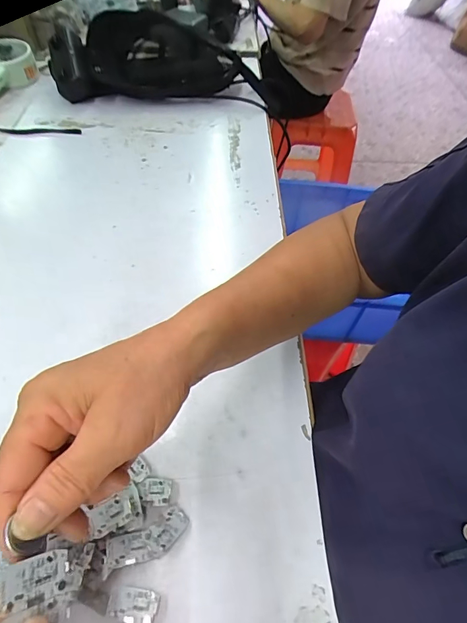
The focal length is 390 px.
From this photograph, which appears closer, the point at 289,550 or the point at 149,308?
the point at 289,550

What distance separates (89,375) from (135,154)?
422 mm

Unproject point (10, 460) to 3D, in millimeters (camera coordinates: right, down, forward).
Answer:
(-100, 67, 178)

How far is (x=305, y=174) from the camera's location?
1.700 m

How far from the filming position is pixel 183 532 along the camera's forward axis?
27.2 cm

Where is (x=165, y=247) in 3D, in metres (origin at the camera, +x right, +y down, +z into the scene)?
(-0.076, -0.072, 0.442)

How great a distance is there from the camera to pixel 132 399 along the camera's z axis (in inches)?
7.34

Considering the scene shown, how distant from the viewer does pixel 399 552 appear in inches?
7.84

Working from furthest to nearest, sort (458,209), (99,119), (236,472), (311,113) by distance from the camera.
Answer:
(311,113) > (99,119) > (236,472) > (458,209)

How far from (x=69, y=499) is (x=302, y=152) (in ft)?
5.987

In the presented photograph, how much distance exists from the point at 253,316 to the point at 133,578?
18.6 cm

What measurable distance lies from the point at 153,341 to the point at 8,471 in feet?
0.282

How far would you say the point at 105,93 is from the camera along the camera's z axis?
1.946 feet

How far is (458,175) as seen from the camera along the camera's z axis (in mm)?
230

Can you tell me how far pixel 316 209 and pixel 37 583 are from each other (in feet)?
2.445

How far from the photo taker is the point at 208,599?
25.3cm

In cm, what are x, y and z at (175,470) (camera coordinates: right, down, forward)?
(-4.4, 12.0, 29.8)

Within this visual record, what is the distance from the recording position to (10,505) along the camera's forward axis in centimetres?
17.6

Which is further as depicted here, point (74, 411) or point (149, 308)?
point (149, 308)

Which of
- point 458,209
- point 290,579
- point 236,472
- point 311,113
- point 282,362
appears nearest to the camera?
point 458,209

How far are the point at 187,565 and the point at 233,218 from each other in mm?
350

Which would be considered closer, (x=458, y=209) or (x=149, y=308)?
(x=458, y=209)

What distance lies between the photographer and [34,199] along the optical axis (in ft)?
1.523
